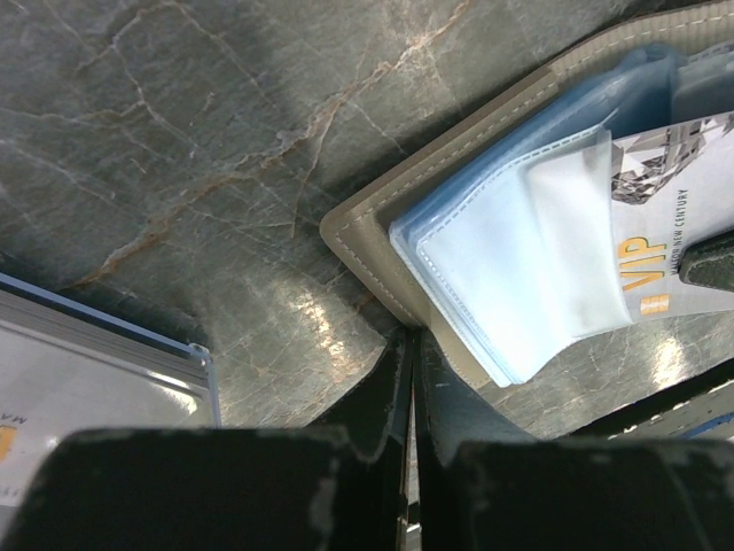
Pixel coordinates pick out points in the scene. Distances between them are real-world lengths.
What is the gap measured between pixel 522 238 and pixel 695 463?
0.092 meters

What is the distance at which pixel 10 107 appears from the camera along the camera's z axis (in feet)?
0.266

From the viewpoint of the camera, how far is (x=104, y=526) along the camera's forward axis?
0.031 metres

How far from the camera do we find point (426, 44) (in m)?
0.089

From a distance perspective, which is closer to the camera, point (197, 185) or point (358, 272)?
point (197, 185)

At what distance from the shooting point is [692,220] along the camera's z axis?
11.3 cm

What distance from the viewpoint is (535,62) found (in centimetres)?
9.7

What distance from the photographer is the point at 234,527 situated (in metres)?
0.030

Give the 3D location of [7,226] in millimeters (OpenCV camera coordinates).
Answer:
(-63, -9, 94)

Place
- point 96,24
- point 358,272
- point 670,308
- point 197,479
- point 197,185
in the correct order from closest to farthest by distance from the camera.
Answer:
point 197,479 < point 96,24 < point 197,185 < point 358,272 < point 670,308

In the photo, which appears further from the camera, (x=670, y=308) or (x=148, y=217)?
(x=670, y=308)

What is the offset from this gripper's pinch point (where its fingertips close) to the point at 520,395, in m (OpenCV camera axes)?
(0.050, 0.031, 0.054)

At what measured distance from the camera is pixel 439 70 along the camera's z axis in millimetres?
94

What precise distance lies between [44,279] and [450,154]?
0.085 meters

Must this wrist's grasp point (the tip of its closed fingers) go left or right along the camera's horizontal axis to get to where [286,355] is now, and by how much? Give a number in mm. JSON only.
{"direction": "left", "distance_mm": 36}

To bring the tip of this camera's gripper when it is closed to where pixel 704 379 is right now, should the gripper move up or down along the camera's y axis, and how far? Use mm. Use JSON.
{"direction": "down", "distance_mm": 40}

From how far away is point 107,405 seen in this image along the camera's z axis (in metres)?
0.114

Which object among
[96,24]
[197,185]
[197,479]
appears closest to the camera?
[197,479]

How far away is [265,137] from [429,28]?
0.117 ft

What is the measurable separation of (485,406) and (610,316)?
0.084 meters

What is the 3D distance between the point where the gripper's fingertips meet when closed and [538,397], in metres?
0.092

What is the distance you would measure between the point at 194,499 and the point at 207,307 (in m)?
0.093

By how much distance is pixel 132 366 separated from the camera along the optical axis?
0.109 m

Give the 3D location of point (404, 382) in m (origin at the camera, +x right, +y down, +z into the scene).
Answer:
(0.008, 0.022, 0.101)

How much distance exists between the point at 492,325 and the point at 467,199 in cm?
4.2

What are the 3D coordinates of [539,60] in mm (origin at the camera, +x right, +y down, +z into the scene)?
(35, -44, 97)

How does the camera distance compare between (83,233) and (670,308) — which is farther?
(670,308)
